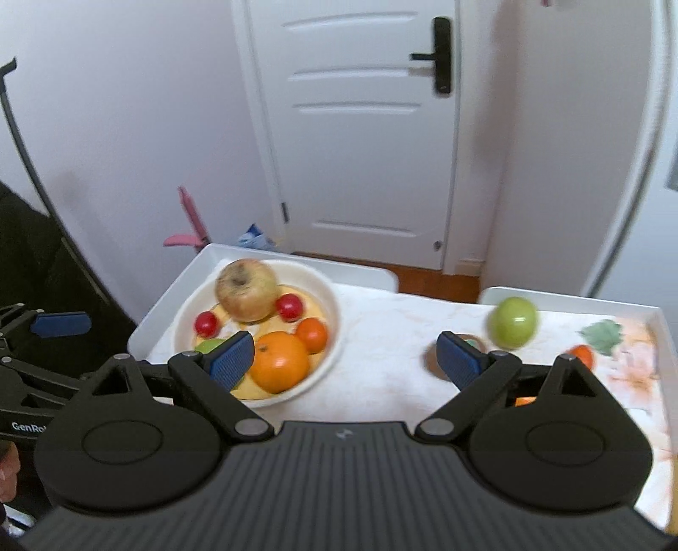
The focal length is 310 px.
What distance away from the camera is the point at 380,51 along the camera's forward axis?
3.001 ft

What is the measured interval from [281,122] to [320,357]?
113.5 cm

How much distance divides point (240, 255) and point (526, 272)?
66.6cm

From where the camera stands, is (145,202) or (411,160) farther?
(411,160)

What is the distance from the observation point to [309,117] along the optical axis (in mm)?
1159

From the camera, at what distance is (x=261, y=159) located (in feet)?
4.379

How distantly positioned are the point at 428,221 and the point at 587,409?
1313 millimetres

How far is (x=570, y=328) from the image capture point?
307 mm

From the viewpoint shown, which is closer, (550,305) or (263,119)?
(550,305)

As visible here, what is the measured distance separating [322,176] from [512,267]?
84.8 cm

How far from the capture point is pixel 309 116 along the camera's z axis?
115.6 cm

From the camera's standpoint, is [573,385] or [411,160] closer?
[573,385]

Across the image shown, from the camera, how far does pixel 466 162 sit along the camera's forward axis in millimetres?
1085

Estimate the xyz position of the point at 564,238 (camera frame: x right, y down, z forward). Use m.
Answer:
(0.401, -0.039, 0.471)

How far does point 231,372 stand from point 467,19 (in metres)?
1.122

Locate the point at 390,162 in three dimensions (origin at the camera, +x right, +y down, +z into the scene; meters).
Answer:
(0.187, -0.382, 1.191)

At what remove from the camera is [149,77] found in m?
0.675

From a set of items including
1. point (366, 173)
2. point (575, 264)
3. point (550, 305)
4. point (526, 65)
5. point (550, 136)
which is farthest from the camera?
point (366, 173)

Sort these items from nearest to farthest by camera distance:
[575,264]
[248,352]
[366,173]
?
[248,352], [575,264], [366,173]

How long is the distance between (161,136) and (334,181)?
0.744 m

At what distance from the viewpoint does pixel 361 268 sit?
14.90 inches

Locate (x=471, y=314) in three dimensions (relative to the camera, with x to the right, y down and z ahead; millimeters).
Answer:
(152, 64, 349)

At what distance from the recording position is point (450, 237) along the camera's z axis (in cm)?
132.5
